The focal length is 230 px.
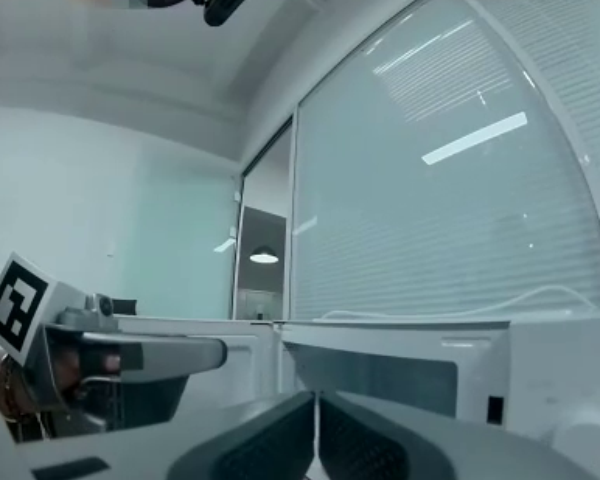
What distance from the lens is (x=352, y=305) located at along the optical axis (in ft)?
2.476

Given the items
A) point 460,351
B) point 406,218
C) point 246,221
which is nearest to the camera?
point 460,351

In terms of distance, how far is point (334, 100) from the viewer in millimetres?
1161

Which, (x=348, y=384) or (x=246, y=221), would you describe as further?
(x=246, y=221)

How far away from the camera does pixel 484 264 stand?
0.442m

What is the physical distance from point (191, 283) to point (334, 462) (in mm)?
1890

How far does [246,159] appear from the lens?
2140 mm

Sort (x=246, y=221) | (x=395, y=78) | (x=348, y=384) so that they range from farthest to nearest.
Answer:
1. (x=246, y=221)
2. (x=395, y=78)
3. (x=348, y=384)

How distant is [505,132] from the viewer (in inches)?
17.73

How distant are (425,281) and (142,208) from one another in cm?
199.2

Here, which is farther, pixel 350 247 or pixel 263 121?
pixel 263 121

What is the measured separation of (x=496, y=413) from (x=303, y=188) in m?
1.170

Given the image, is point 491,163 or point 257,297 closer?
point 491,163

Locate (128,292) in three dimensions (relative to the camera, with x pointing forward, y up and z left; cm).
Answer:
(147.7, -34.2, 124.9)

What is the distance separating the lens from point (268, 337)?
1.165 feet

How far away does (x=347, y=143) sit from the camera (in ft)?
3.253

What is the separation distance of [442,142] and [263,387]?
76.2 centimetres

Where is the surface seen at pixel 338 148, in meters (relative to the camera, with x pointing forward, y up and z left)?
(1.040, 0.419, -0.167)

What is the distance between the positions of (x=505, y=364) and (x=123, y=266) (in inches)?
79.28

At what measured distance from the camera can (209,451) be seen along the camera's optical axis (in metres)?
0.050

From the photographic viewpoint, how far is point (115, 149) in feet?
5.640

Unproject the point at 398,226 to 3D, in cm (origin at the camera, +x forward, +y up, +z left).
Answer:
(67.5, 4.8, -29.6)

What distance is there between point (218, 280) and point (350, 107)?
5.060ft
